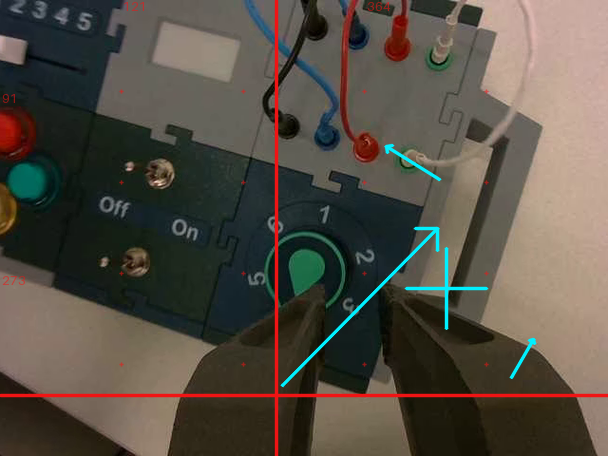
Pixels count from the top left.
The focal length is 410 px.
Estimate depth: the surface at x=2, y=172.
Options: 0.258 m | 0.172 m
0.258 m
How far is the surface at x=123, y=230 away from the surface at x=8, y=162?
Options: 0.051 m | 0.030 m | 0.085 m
0.085 m
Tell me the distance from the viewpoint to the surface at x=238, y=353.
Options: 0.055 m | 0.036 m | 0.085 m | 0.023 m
0.085 m
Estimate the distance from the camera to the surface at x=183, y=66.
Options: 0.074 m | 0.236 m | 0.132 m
0.236 m
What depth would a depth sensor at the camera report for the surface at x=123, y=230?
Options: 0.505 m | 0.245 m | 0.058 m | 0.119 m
0.245 m
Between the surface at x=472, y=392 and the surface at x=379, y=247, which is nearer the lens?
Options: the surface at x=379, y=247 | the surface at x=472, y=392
the surface at x=472, y=392
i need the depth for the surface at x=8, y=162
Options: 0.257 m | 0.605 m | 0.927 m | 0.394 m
0.257 m
